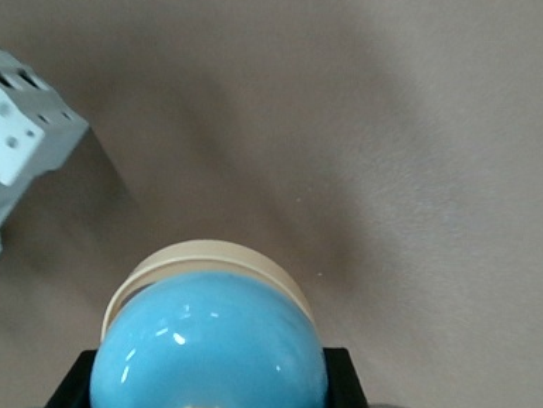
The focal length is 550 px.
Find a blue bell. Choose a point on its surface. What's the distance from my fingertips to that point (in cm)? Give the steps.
Where the fingertips would meet: at (214, 372), depth ~ 16.4 cm
Blue bell: at (208, 374), depth ~ 11.7 cm
Forward = object depth - fingertip depth = 11.7 - 16.4 = -4.7 cm
Right of the fingertips ~ 0.2 cm
Down from the fingertips ~ -1.6 cm
Straight-line distance = sqrt(forward**2 + right**2 + down**2) = sqrt((-4.7)**2 + 0.2**2 + (-1.6)**2) = 5.0 cm
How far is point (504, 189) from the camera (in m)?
0.179
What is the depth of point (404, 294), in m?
0.187
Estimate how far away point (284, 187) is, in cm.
18.5
